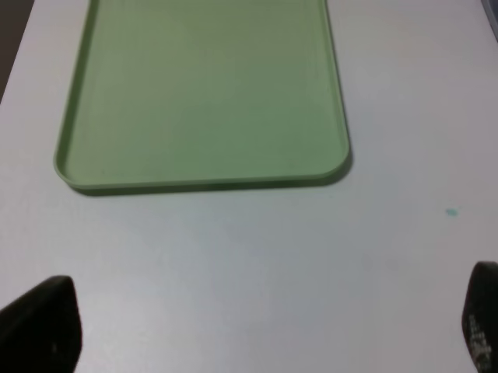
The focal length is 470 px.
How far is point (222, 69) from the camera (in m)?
0.498
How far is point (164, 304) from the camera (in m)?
0.368
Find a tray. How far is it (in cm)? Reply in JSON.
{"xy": [203, 184], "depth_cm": 42.4}
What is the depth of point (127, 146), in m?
0.448
